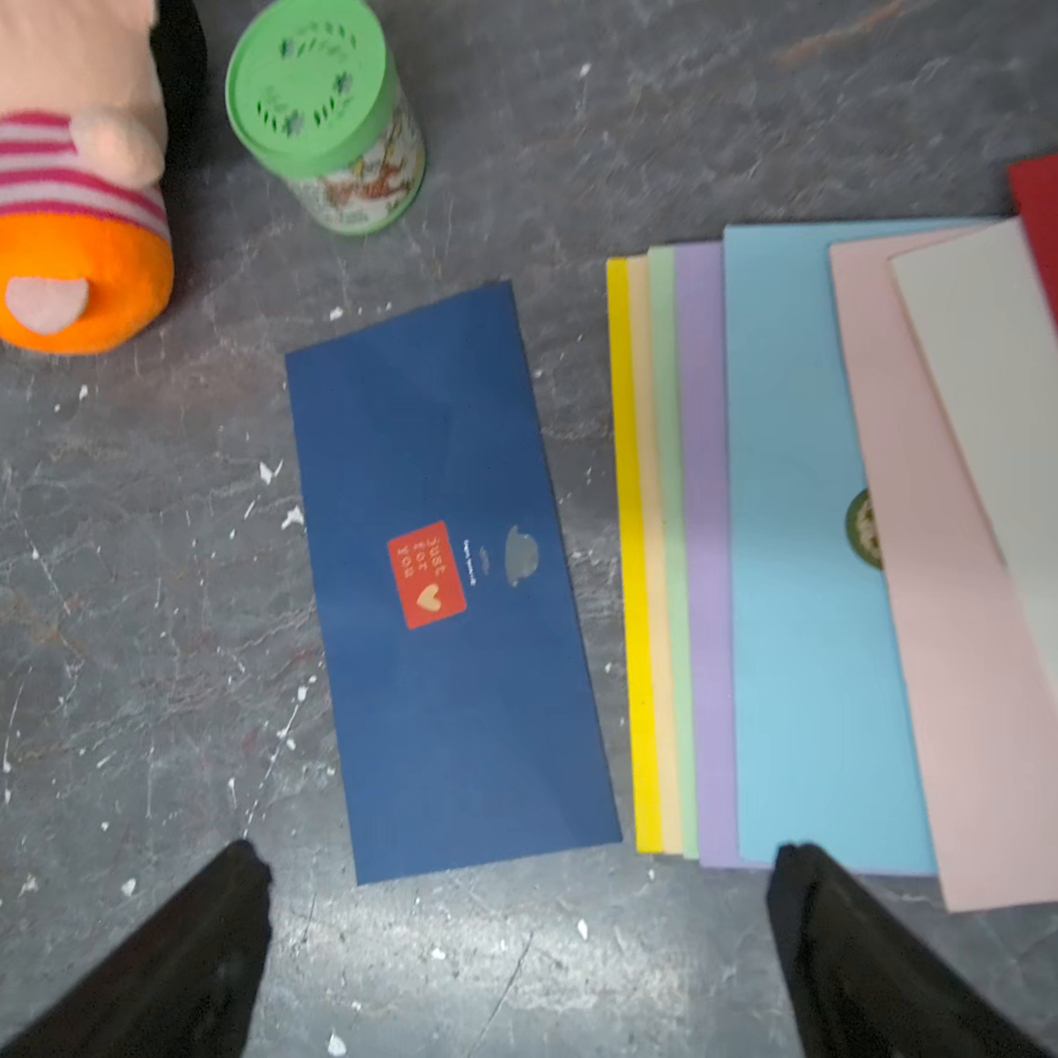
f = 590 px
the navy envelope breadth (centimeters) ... 10.9
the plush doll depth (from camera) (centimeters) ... 22.8
